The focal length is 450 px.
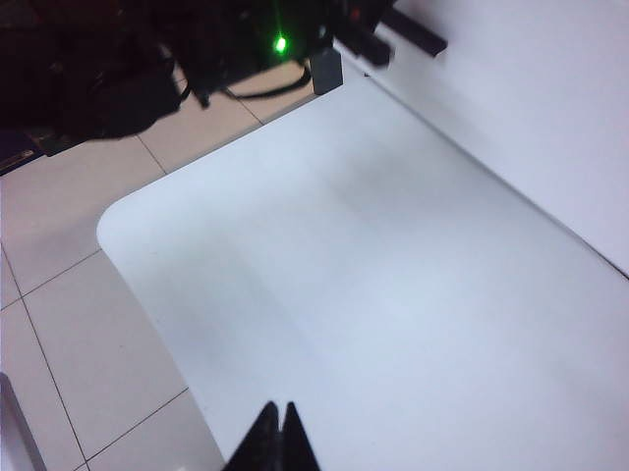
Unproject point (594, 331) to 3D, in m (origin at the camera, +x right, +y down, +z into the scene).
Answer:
(0.276, 0.098, 0.452)

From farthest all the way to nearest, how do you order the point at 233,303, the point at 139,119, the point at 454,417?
the point at 233,303 → the point at 454,417 → the point at 139,119

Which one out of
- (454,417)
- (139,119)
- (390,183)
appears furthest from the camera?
(390,183)

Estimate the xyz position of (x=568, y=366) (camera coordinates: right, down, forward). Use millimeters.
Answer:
(242, 129, 437)

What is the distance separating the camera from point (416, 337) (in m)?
0.466

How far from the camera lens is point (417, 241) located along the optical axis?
527mm

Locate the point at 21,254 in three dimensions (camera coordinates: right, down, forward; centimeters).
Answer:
(-98.7, 6.8, 148.2)

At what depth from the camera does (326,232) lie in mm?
546

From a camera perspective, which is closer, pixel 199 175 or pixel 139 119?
pixel 139 119

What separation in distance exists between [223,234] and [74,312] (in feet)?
3.388

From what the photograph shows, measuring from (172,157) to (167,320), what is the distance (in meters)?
1.256

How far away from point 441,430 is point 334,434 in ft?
0.326

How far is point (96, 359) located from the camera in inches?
49.82

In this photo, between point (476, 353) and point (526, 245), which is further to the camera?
point (526, 245)

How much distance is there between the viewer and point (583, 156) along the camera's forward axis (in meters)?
0.433

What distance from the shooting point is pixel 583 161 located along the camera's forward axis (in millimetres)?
436

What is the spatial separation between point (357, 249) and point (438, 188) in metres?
0.135

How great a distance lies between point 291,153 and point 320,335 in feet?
0.873

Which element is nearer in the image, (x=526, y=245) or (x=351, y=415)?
(x=351, y=415)

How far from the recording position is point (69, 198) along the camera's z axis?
1.588 metres

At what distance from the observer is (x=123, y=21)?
27.2 centimetres

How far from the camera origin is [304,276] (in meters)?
0.516

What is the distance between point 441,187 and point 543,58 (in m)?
0.194
